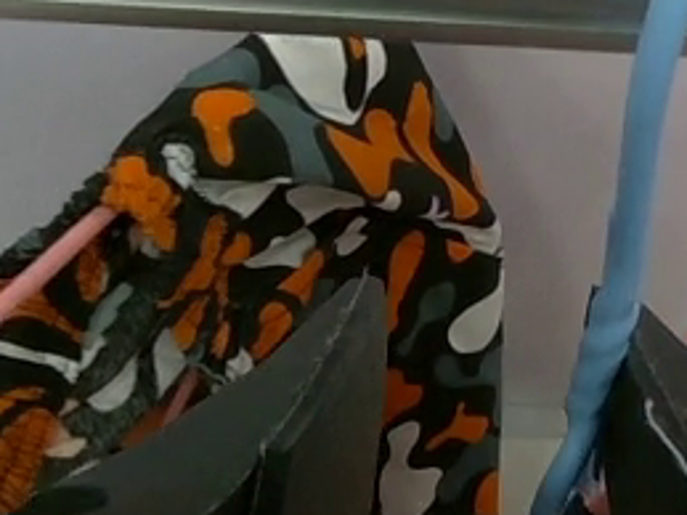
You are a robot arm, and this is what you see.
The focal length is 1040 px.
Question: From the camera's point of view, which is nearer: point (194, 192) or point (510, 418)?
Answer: Point (194, 192).

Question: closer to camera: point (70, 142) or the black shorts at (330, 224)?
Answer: The black shorts at (330, 224).

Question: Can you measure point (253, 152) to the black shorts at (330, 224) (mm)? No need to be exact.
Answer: 37 mm.

